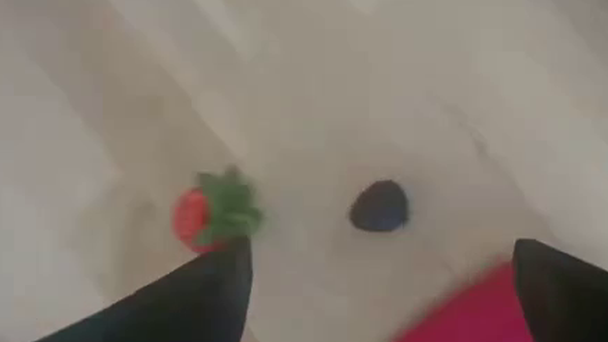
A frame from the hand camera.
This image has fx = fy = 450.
Input: Ignore everything else; how wide is the dark berry?
A. 1.2 centimeters
B. 2.5 centimeters
Output: B.
Input: Kindly provide the distance between the dark berry located at column 379, row 206 and the strawberry located at column 208, row 212.
A. 7.2 centimeters
B. 2.3 centimeters
C. 4.1 centimeters
Output: A.
Input: How far is the dark berry from me, looking through this camera?
A. 12.8 centimeters
B. 19.8 centimeters
Output: B.
